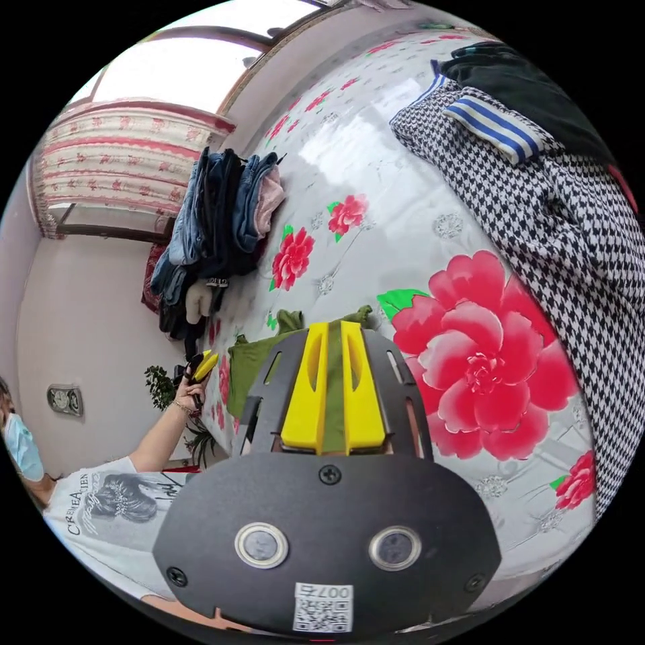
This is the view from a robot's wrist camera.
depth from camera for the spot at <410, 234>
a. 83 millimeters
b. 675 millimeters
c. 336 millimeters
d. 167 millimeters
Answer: d. 167 millimeters
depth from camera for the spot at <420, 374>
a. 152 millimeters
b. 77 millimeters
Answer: a. 152 millimeters
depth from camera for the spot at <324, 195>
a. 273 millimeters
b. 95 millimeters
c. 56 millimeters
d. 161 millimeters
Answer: a. 273 millimeters
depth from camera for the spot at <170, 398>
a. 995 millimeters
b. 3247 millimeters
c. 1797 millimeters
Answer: a. 995 millimeters
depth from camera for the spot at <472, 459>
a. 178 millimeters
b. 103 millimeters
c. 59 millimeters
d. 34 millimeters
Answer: b. 103 millimeters
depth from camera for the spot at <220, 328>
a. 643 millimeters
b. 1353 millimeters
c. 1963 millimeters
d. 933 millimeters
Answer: a. 643 millimeters
